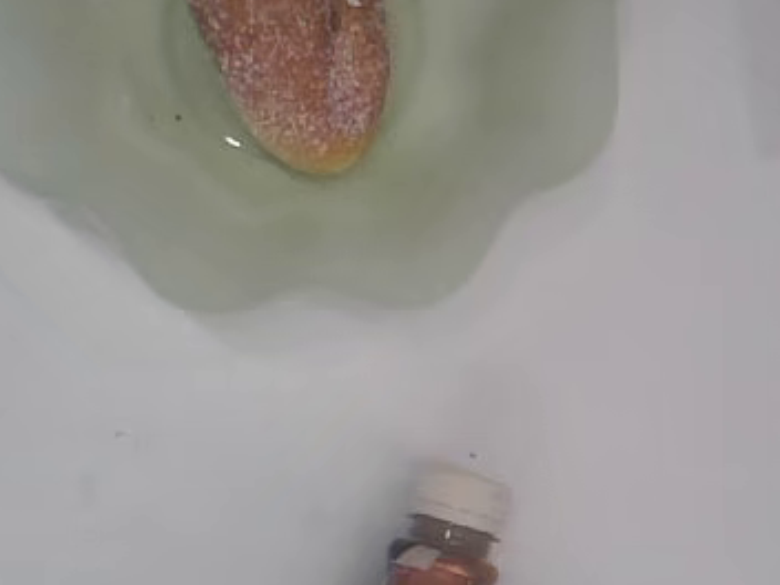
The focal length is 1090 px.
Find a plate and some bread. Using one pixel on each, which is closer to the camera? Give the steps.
Plate: at (96, 98), depth ≈ 37.4 cm
Bread: at (302, 56), depth ≈ 33.8 cm
Comparison: 33.8 < 37.4
Closer: bread
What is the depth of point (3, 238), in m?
0.384
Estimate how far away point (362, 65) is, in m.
0.348
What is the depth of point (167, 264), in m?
0.369
